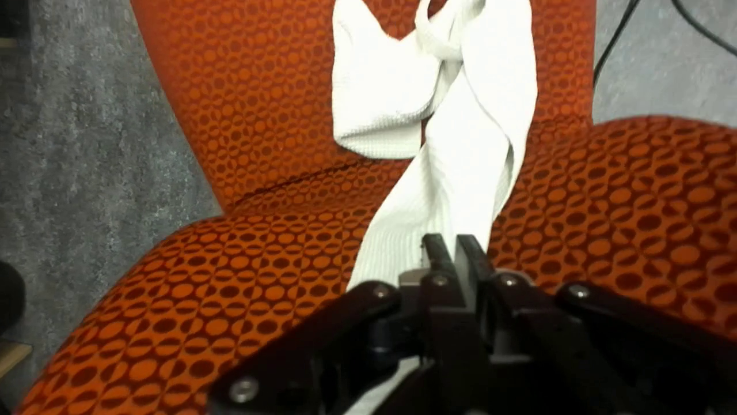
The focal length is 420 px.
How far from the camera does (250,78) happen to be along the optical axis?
1.626 ft

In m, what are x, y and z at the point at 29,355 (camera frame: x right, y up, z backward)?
(-1.010, -0.432, -1.250)

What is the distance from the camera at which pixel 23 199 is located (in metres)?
1.102

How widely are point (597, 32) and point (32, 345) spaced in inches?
67.97

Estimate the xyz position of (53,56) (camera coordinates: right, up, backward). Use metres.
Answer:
(-0.741, 0.355, -0.986)

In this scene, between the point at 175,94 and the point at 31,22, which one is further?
the point at 31,22

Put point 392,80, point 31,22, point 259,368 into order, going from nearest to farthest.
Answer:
point 259,368, point 392,80, point 31,22

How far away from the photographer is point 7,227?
3.698 feet

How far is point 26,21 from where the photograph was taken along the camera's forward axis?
0.962 m

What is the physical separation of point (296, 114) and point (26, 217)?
40.53 inches

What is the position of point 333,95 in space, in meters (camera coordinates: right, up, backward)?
(-0.045, 0.133, -0.497)

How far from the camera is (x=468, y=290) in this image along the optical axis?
0.141 metres

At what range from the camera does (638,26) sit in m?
0.947

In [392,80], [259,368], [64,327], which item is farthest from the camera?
[64,327]

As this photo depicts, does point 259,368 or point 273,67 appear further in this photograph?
point 273,67

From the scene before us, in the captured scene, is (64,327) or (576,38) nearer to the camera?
(576,38)

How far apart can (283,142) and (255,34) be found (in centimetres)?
12.6

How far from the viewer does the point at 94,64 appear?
99.1cm

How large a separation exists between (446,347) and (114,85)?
1.156 m

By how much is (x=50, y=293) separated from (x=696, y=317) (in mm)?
1460

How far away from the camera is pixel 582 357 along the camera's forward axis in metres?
0.088

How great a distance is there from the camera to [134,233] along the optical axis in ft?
3.700

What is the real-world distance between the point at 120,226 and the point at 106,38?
0.467 m
